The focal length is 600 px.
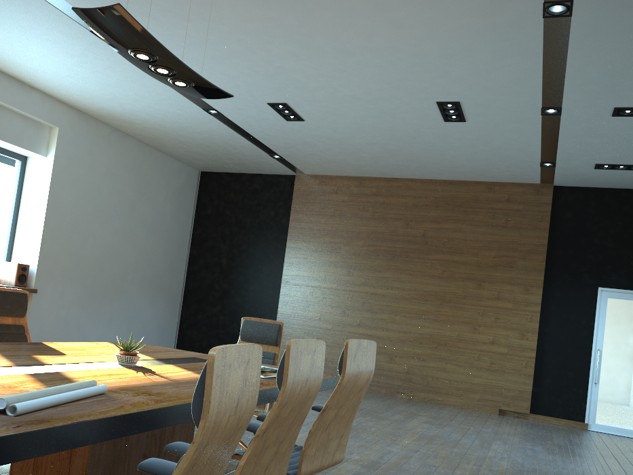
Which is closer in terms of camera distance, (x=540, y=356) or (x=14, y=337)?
(x=14, y=337)

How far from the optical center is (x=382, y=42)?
554 cm

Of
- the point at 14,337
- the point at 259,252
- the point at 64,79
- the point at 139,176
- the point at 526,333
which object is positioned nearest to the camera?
the point at 14,337

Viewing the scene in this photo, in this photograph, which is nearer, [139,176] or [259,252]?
[139,176]

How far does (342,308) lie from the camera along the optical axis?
34.3 feet

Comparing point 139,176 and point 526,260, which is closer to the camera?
point 526,260

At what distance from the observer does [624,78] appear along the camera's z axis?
18.5 feet

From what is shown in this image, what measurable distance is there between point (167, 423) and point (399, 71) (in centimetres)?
470

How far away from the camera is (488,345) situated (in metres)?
9.54

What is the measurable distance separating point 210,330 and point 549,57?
7.96 meters

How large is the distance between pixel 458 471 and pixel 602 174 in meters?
5.41

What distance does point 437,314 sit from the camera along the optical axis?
32.4ft

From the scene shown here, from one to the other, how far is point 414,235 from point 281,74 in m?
4.52

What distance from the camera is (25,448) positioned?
5.42ft

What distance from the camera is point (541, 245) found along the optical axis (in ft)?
31.2

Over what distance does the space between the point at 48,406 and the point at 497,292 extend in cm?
854

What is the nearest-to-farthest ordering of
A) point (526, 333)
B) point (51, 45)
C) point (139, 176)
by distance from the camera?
point (51, 45), point (526, 333), point (139, 176)

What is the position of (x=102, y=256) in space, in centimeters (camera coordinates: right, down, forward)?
(-342, 31, 953)

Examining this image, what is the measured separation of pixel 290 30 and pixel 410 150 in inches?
146

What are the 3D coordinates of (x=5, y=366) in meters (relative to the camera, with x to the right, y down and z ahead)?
(-1.47, 0.60, 2.78)

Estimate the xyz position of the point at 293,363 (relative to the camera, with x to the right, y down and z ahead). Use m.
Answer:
(-0.09, 0.48, 2.26)

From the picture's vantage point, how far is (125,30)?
317 centimetres

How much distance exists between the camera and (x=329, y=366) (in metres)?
10.4
